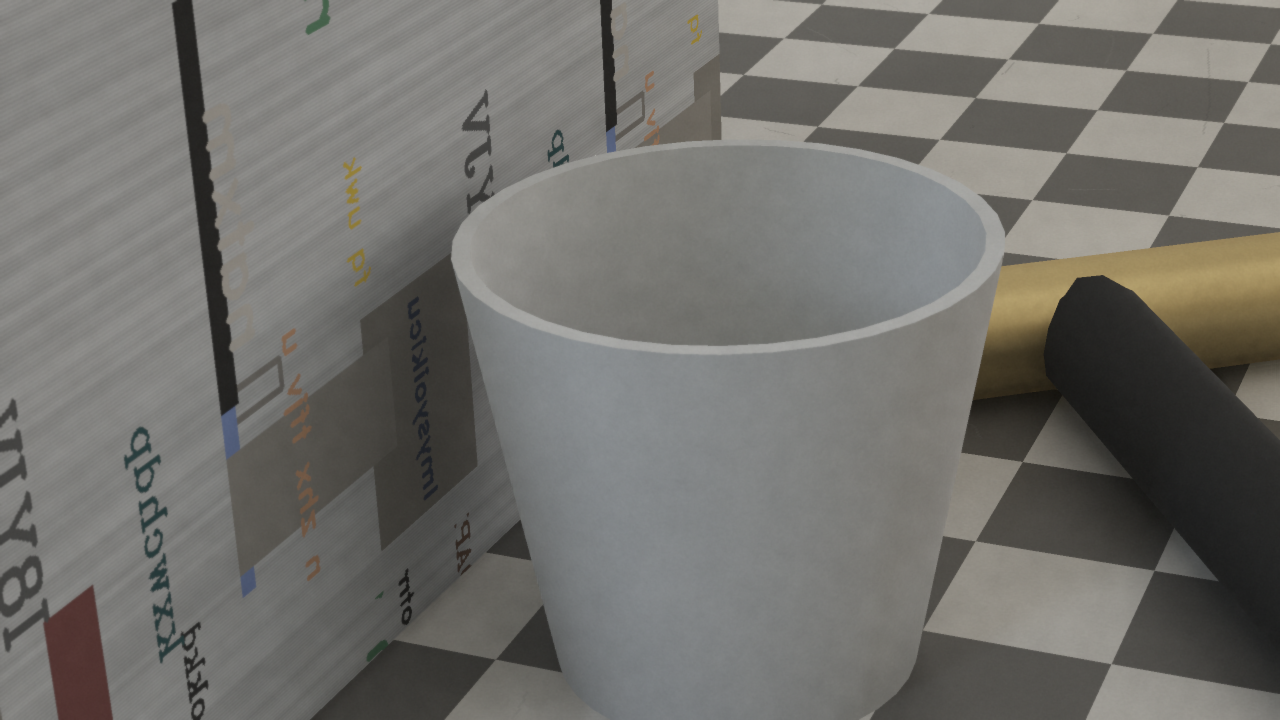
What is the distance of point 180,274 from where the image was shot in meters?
0.377

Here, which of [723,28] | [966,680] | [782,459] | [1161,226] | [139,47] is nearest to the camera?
[139,47]

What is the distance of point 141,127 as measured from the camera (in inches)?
14.27

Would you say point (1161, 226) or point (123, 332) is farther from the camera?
point (1161, 226)

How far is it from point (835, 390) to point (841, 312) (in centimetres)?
7.3

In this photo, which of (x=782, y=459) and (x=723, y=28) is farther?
(x=723, y=28)

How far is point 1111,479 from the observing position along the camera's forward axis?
49.8cm

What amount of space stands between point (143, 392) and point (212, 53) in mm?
50

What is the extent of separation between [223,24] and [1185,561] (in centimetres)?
20.3

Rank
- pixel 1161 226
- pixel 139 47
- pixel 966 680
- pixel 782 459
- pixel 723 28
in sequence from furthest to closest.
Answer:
1. pixel 723 28
2. pixel 1161 226
3. pixel 966 680
4. pixel 782 459
5. pixel 139 47

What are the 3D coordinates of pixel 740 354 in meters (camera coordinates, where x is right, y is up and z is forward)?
(0.015, 0.001, 0.376)

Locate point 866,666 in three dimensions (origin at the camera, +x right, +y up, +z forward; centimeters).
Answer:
(3.7, -5.0, 42.0)

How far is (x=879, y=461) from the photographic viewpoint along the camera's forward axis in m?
0.395

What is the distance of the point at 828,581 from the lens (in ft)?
1.325

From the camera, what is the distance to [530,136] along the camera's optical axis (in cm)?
47.0

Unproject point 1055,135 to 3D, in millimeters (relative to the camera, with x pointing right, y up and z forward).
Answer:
(108, 58, 668)

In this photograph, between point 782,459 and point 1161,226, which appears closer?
point 782,459

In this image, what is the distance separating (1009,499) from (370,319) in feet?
0.446

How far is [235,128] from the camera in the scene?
1.259 ft

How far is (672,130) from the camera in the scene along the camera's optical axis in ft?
1.726

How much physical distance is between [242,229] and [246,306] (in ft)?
0.040

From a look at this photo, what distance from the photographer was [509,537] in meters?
0.486

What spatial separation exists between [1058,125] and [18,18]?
390 mm
